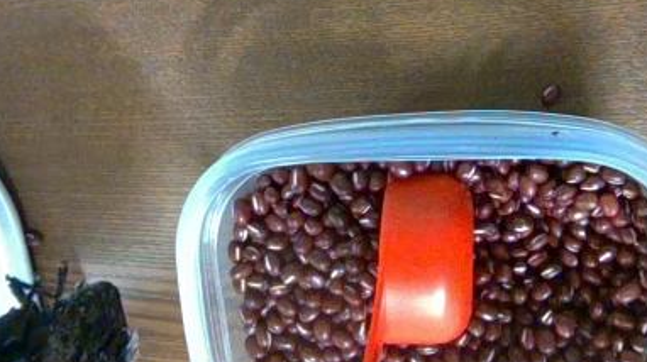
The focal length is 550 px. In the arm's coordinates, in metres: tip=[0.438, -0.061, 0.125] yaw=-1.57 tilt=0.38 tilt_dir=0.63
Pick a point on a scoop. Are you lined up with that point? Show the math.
Scoop: pixel (425, 256)
Going straight down, the gripper lands at: (451, 202)
Error right in the picture ≈ -0.005 m
Error up in the picture ≈ -0.013 m
Picture right, in the arm's axes = (cos(yaw), sin(yaw)) = (cos(-1.57), sin(-1.57)) = (0.001, -1.000)
Picture up, in the arm's axes = (-sin(yaw), cos(yaw)) = (1.000, 0.001)
Move = error right · picture right + error up · picture up = -0.005 · (0.001, -1.000) + (-0.013) · (1.000, 0.001) = (-0.013, 0.005) m
Target = tip + move = (0.438, -0.061) + (-0.013, 0.005) = (0.425, -0.056) m
Length of the move = √((-0.013)² + 0.005²) = 0.014 m
Lined up (within 0.02 m)? 0.014 < 0.02, so yes
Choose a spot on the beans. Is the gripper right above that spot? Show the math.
Beans: pixel (569, 286)
Going straight down, the gripper lands at: (451, 202)
Error right in the picture ≈ 0.037 m
Error up in the picture ≈ -0.032 m
Picture right, in the arm's axes = (cos(yaw), sin(yaw)) = (cos(-1.57), sin(-1.57)) = (0.001, -1.000)
Picture up, in the arm's axes = (-sin(yaw), cos(yaw)) = (1.000, 0.001)
Move = error right · picture right + error up · picture up = 0.037 · (0.001, -1.000) + (-0.032) · (1.000, 0.001) = (-0.032, -0.037) m
Target = tip + move = (0.438, -0.061) + (-0.032, -0.037) = (0.406, -0.098) m
Length of the move = √((-0.032)² + (-0.037)²) = 0.049 m
Lined up (within 0.02 m)? 0.049 ≥ 0.02, so no
